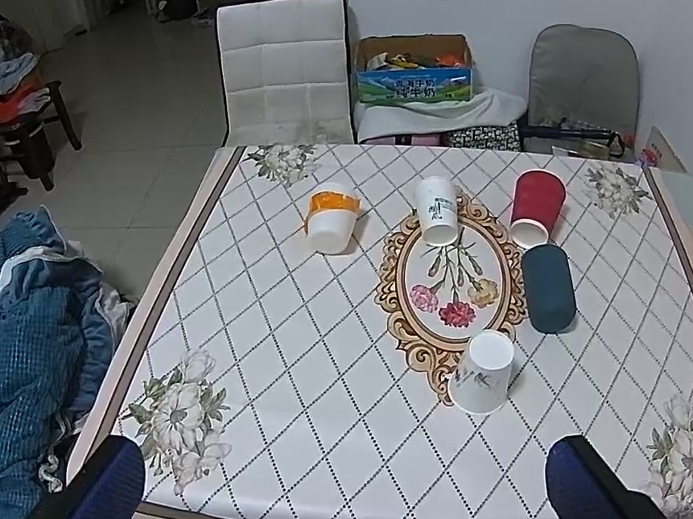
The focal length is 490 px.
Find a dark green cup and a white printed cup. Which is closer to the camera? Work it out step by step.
Dark green cup: pixel (550, 289), depth ~ 62.2 cm
White printed cup: pixel (436, 221), depth ~ 72.5 cm
Comparison: 62.2 < 72.5
Closer to the camera: dark green cup
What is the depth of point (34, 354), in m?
0.942
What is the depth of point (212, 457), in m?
0.555
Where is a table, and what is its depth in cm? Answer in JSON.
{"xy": [306, 391], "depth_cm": 61.0}
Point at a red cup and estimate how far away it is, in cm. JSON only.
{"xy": [537, 210], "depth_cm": 71.6}
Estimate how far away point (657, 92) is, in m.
1.273
